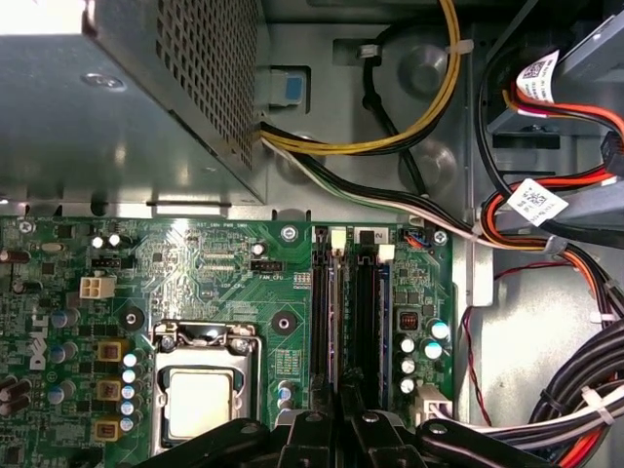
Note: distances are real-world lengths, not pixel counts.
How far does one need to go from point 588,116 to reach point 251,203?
0.14m

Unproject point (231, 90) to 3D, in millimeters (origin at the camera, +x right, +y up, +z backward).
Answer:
(-26, 48, -125)

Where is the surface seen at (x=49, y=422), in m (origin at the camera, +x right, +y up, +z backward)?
(-0.127, -0.089, -0.186)

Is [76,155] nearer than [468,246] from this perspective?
Yes

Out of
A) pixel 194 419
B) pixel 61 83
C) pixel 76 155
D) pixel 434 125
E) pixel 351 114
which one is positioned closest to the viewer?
pixel 61 83

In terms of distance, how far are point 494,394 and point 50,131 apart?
0.21 meters

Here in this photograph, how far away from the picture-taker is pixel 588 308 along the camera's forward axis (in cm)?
19.8

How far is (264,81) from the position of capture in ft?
0.62

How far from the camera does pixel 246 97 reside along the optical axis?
0.15 m

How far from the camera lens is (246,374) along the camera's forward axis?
18.0 centimetres

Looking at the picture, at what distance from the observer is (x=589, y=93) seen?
0.14m

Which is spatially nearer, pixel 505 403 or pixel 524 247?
pixel 524 247

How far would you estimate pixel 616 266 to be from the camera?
19.5 centimetres

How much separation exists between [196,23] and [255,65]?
0.08m

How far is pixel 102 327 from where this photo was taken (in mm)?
188

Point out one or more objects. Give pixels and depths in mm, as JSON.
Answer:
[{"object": "green motherboard", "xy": [196, 264], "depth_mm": 189}, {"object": "processor socket", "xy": [200, 385], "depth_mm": 180}]

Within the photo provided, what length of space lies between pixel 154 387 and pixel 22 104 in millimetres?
144

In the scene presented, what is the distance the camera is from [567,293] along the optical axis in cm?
19.8
